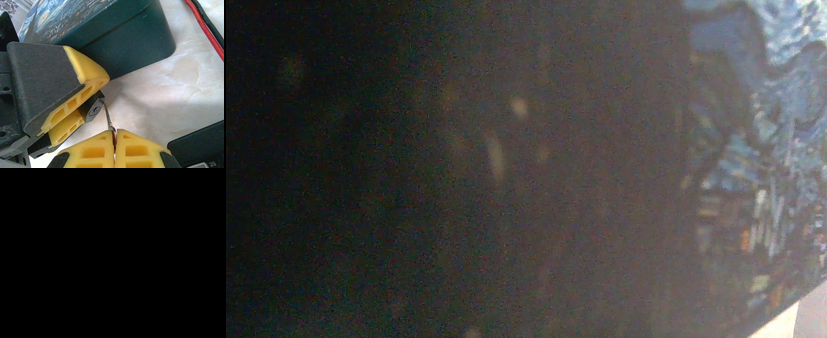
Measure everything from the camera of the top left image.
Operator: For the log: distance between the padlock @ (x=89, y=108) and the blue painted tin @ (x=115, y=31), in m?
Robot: About 0.06 m.
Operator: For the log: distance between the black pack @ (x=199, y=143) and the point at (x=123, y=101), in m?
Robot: About 0.07 m.
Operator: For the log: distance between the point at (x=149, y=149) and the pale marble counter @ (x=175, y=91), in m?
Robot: About 0.06 m.
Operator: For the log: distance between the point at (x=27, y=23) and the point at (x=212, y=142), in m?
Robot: About 0.23 m.
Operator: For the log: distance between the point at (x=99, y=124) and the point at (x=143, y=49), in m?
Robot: About 0.09 m.
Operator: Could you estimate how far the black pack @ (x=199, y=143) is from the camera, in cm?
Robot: About 8 cm.
